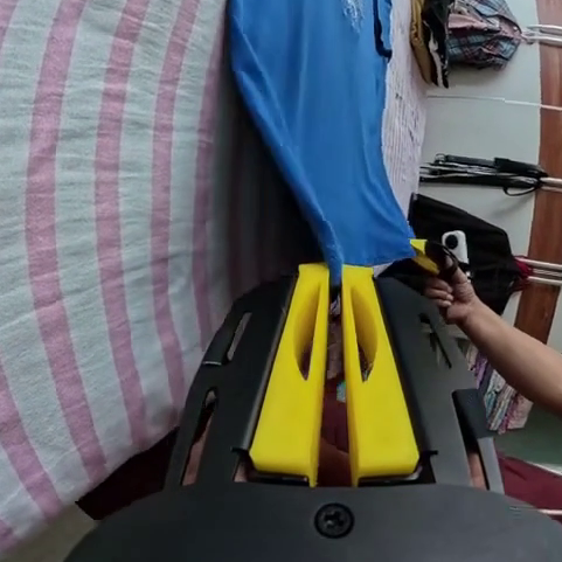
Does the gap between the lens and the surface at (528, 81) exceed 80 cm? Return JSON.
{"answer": true}

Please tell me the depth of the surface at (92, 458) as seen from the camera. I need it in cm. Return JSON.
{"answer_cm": 17.2}

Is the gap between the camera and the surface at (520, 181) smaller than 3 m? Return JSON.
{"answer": true}

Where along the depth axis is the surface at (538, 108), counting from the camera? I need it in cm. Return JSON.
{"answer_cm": 147.4}

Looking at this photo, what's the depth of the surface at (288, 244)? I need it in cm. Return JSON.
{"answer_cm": 35.5}

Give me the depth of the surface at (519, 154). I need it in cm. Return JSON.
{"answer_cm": 161.8}

